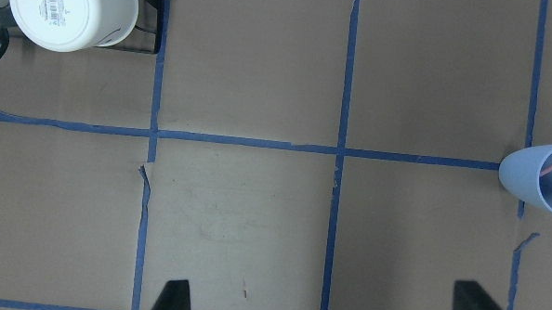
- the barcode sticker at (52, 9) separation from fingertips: 372 mm
